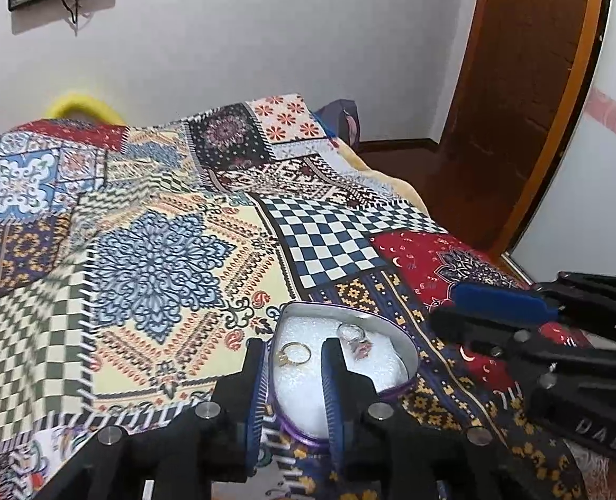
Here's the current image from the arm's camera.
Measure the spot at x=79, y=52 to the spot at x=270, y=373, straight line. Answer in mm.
Around 1309 millimetres.
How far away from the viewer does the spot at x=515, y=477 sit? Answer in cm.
Its depth is about 4.7 centimetres.
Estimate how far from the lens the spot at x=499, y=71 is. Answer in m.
1.430 metres from the camera.
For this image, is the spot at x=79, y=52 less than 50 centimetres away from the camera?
no
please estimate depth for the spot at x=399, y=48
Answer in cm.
The camera is 150.2 centimetres from the spot at x=399, y=48.
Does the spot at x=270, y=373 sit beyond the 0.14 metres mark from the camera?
yes
